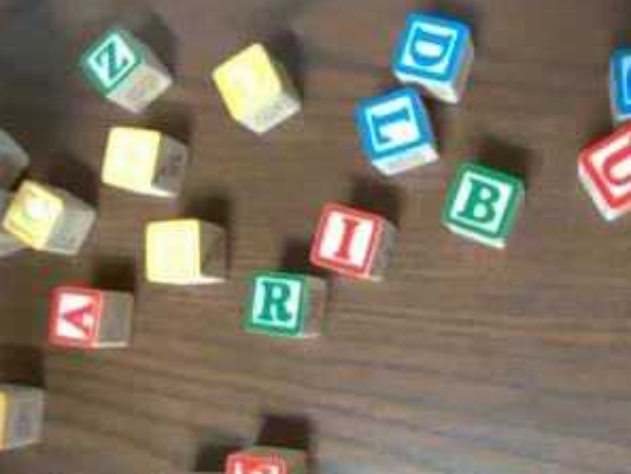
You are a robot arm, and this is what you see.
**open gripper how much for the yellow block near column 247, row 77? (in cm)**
I'd say 3.1 cm.

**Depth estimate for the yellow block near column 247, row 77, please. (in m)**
Roughly 0.351 m.

